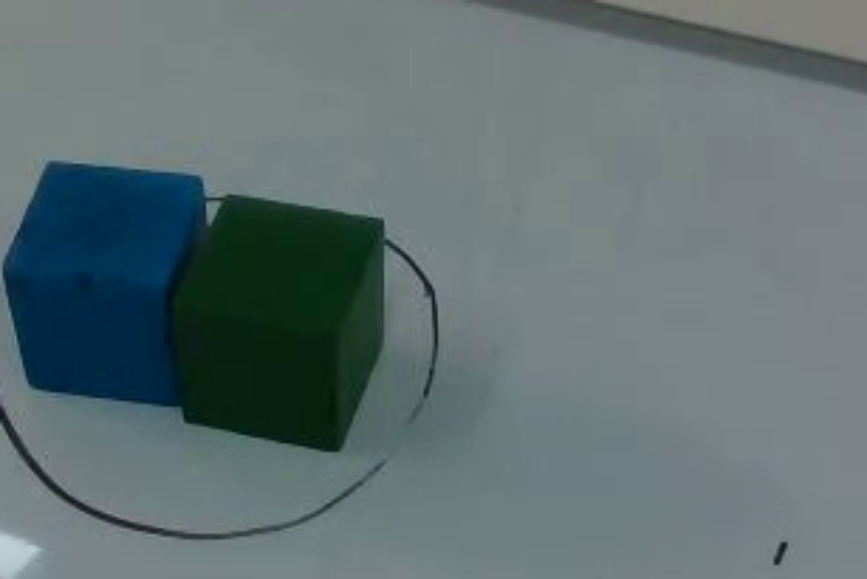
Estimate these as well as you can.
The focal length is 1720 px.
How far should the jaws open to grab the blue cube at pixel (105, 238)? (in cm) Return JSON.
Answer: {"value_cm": 5.0}
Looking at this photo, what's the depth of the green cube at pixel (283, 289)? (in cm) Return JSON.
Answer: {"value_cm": 47.7}
